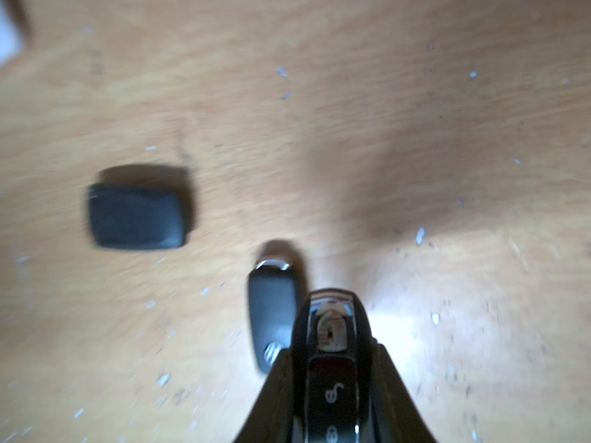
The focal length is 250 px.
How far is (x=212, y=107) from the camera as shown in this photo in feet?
0.48

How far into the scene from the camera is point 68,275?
0.690 ft

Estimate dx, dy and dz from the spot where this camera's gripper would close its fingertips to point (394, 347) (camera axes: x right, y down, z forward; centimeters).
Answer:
(4.7, 1.9, 4.5)

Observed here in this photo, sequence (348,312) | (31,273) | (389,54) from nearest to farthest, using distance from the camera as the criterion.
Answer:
1. (348,312)
2. (389,54)
3. (31,273)

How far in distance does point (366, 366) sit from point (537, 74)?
13.5 cm

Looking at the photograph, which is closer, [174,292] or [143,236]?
[143,236]

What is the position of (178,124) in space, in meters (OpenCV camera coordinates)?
(-0.069, -0.054, 0.157)

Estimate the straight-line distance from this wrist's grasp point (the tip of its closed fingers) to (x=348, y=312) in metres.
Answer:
0.03

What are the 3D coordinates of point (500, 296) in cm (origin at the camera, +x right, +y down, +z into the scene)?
(10.7, 3.7, 11.8)

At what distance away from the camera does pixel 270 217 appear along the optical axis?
149mm

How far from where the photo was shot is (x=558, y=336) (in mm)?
113

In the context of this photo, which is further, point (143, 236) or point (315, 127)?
point (143, 236)

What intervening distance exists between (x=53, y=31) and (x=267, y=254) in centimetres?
18.6

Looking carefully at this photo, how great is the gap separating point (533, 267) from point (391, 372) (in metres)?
0.11

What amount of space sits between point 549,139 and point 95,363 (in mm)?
333

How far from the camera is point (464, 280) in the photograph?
4.80 inches

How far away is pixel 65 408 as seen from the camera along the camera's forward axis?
0.800 feet

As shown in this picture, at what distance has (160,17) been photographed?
14.8 cm

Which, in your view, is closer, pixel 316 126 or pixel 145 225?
pixel 316 126

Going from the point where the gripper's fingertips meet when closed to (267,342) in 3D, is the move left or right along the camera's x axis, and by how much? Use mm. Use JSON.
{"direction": "left", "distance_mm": 27}

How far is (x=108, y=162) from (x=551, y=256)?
26.3 cm

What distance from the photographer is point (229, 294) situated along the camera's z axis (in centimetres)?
16.9

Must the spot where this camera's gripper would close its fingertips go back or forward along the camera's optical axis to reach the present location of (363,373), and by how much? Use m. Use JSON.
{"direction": "back", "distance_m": 0.025}

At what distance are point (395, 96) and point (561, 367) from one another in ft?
0.51

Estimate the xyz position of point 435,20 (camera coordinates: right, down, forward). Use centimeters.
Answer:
(6.5, -8.6, 10.6)

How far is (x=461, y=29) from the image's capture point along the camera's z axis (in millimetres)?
104

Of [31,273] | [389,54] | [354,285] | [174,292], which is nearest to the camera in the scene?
[389,54]
